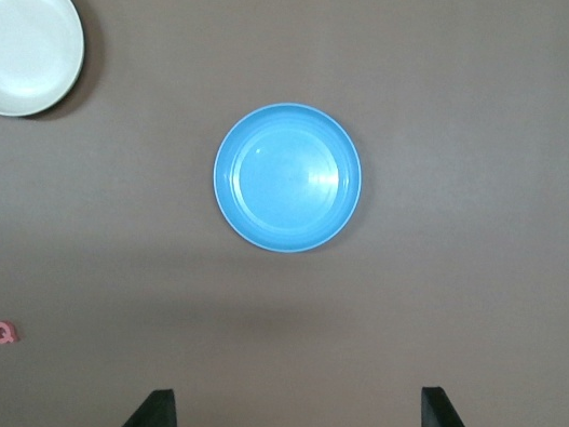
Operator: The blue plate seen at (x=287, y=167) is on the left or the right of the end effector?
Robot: left
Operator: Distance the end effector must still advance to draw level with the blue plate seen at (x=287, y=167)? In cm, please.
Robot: 42.7
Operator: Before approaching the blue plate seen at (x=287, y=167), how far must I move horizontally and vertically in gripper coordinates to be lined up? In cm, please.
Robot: left: 4.0, up: 11.4
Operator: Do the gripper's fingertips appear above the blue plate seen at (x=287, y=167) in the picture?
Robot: no
